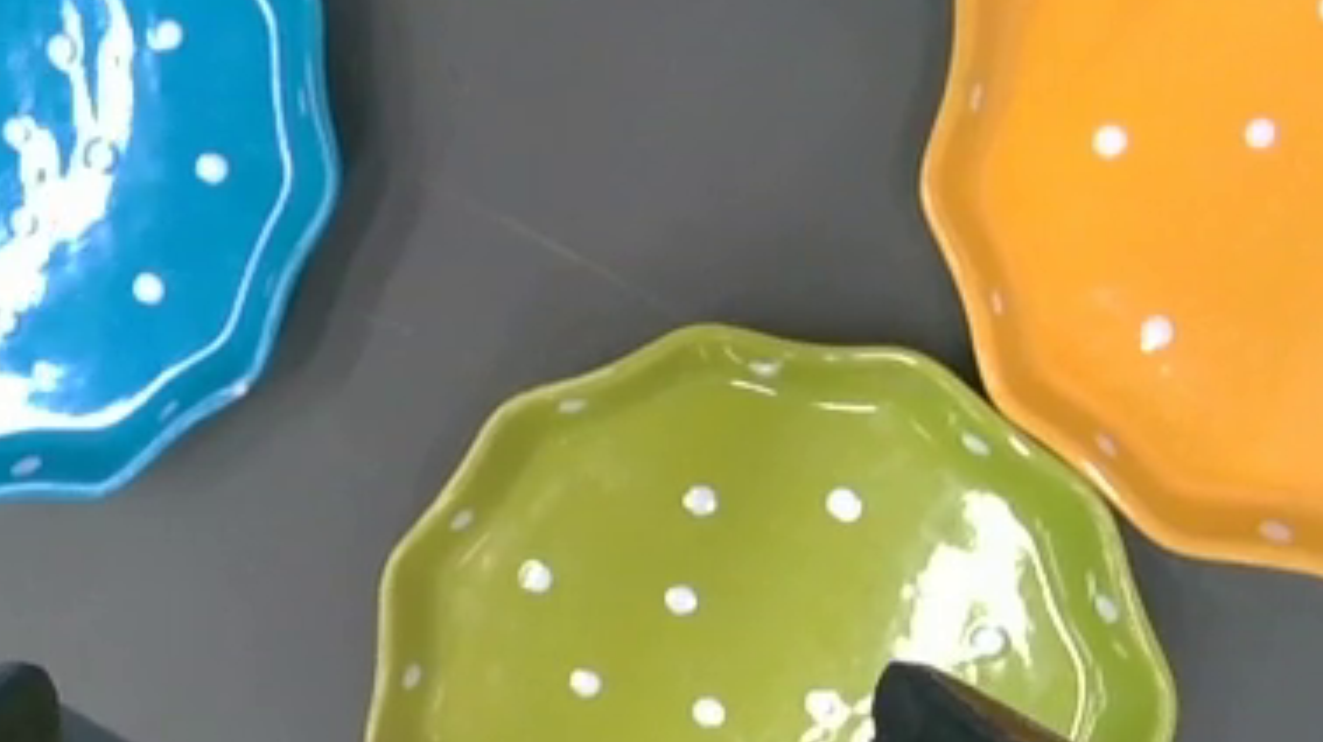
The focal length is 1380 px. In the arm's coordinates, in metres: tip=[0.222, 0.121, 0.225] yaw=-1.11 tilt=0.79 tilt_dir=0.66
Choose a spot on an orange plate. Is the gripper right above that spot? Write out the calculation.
Orange plate: at (1321, 110)
Spot straight below the gripper: (629, 503)
Error right in the picture ≈ 0.154 m
Error up in the picture ≈ 0.093 m
Picture right, in the arm's axes = (cos(yaw), sin(yaw)) = (cos(-1.11), sin(-1.11)) = (0.445, -0.896)
Picture up, in the arm's axes = (-sin(yaw), cos(yaw)) = (0.896, 0.445)
Move = error right × picture right + error up × picture up = 0.154 × (0.445, -0.896) + 0.093 × (0.896, 0.445) = (0.152, -0.097) m
Goal = tip + move = (0.222, 0.121) + (0.152, -0.097) = (0.374, 0.024) m
Length of the move = √(0.152² + (-0.097)²) = 0.180 m
Lined up (within 0.02 m)? 0.180 ≥ 0.02, so no
